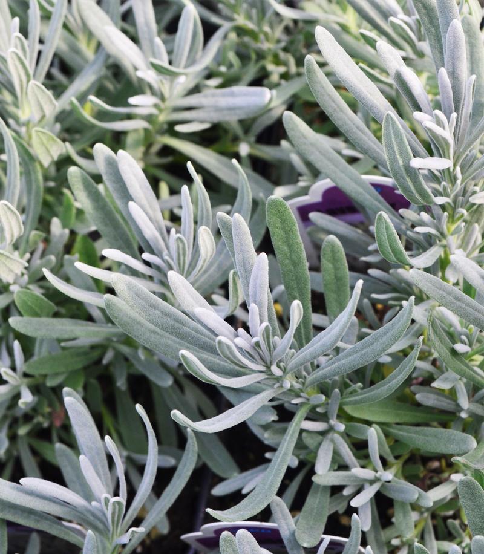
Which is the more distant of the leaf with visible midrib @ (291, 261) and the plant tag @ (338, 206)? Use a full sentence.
Depth comparison of the leaf with visible midrib @ (291, 261) and the plant tag @ (338, 206): the farther is the plant tag.

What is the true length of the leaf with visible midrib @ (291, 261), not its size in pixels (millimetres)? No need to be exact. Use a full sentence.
The object referred to as the leaf with visible midrib @ (291, 261) is roughly 47 mm long.

